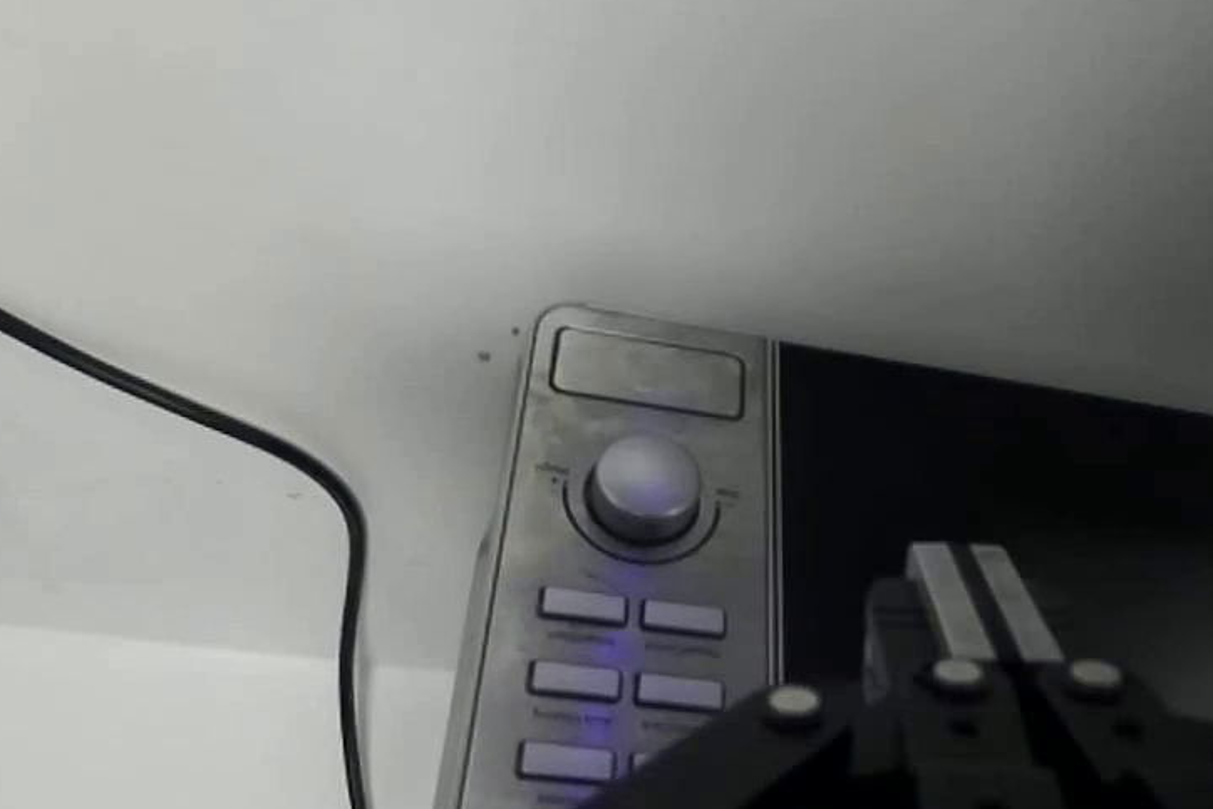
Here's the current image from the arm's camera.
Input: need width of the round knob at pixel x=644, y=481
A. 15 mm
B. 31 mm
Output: B
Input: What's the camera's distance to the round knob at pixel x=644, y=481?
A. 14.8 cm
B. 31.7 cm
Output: B
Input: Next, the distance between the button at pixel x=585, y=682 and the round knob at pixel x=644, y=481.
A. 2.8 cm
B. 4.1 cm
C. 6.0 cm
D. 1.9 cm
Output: C
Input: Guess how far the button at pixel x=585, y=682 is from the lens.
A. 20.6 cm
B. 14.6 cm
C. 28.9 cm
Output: C
